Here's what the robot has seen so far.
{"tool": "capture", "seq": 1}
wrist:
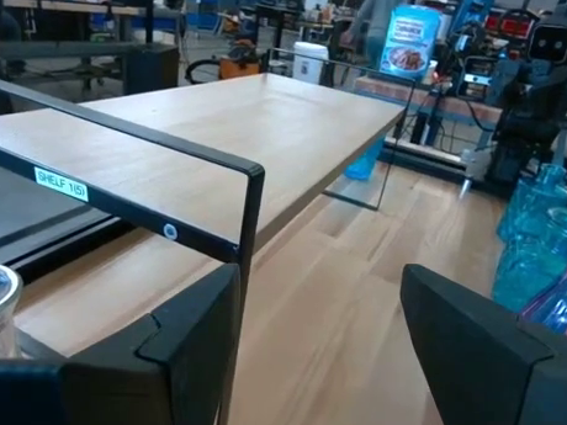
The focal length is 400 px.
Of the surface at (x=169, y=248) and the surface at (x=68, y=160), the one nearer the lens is the surface at (x=68, y=160).
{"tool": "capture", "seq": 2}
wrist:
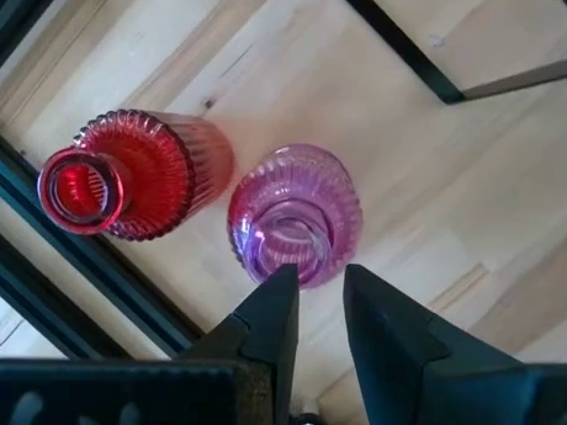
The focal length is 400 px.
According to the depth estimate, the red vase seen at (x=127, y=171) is 143 millimetres from the camera.
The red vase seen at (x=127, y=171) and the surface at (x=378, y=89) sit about 161 millimetres from each other.
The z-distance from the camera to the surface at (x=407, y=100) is 240 millimetres.
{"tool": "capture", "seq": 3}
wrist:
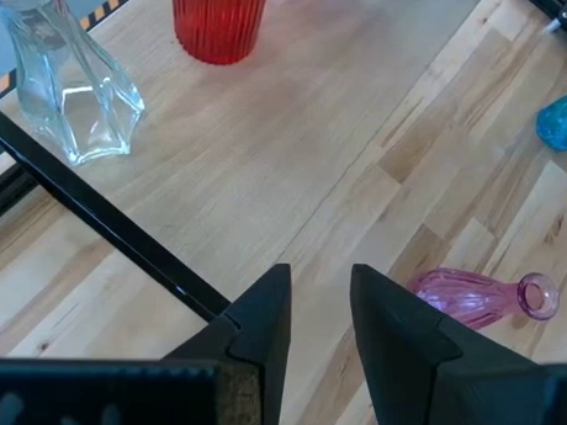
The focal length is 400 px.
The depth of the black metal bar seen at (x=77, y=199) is 213 millimetres.
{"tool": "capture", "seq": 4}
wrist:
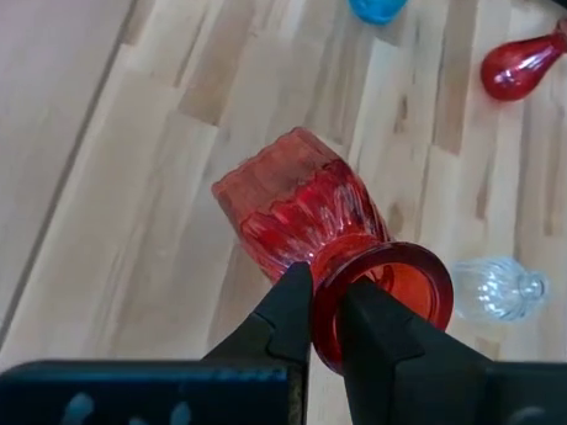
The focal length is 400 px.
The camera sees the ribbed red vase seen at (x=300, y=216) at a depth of 122 millimetres.
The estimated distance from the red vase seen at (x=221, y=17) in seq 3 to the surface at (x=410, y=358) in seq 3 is 237 millimetres.
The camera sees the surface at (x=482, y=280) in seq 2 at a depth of 259 millimetres.
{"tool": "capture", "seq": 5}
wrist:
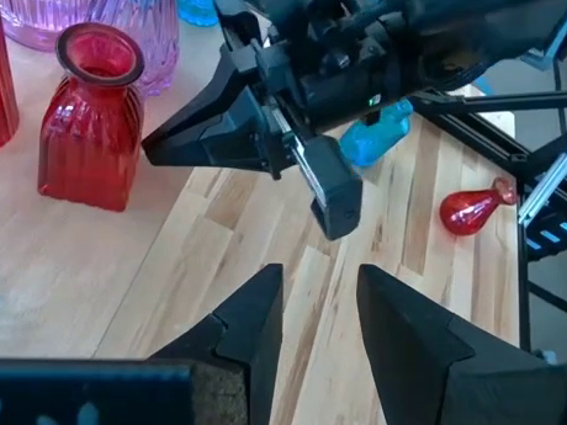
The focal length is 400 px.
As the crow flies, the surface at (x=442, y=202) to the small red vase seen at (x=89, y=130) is 535 millimetres.
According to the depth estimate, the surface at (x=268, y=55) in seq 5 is 222 millimetres from the camera.
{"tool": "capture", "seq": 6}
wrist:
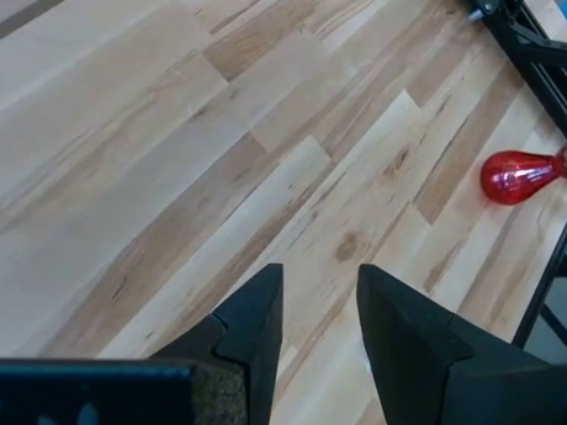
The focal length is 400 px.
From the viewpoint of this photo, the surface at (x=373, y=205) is 429 millimetres away.
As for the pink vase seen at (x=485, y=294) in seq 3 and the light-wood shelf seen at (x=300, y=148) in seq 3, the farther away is the pink vase.
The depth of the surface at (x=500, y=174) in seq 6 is 478 millimetres.
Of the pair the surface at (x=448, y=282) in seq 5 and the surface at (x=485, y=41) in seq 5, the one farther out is the surface at (x=448, y=282) in seq 5.
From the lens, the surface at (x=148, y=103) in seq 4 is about 349 millimetres away.
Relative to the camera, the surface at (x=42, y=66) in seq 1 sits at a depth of 3632 millimetres.
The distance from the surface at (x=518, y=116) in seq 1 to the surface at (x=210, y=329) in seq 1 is 696 millimetres.
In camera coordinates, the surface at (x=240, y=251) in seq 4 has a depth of 349 millimetres.
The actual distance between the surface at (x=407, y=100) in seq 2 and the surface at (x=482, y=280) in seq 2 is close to 127 millimetres.
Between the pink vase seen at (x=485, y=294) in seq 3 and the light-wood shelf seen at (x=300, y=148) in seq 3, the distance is 202 millimetres.
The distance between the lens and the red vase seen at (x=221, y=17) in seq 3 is 246 millimetres.
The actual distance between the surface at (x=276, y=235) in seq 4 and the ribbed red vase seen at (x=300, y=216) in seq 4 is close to 9 millimetres.
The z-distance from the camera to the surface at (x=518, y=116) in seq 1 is 627 millimetres.
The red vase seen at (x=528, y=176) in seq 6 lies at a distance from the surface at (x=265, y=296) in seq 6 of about 478 millimetres.
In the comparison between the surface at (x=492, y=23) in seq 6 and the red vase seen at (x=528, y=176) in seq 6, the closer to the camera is the red vase seen at (x=528, y=176) in seq 6.
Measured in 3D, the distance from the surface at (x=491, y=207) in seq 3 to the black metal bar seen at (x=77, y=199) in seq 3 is 440 millimetres.
